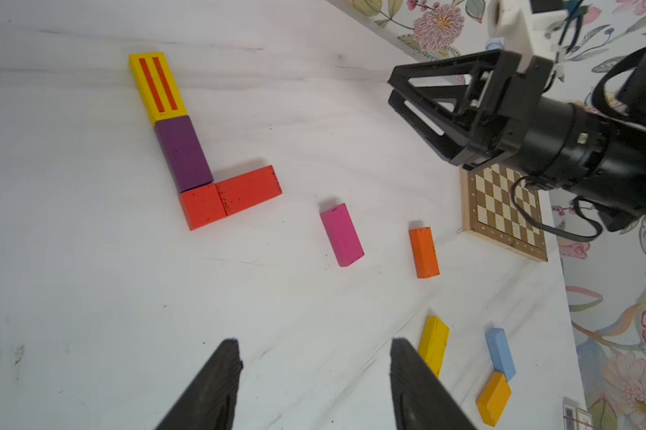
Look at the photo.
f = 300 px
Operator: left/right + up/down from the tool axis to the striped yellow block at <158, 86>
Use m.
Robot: left 0.136 m, up 0.042 m
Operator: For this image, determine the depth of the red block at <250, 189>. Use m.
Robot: approximately 0.285 m
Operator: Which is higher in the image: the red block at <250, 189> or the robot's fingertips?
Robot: the red block at <250, 189>
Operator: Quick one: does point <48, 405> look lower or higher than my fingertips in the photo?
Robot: lower
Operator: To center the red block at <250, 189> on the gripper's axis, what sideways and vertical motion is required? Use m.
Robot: left 0.061 m, down 0.044 m
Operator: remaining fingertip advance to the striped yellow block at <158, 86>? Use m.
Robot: approximately 0.207 m
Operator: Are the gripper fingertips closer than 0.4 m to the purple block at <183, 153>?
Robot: yes
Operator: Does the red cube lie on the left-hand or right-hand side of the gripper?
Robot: left
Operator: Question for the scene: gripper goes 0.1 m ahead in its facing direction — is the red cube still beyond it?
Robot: yes
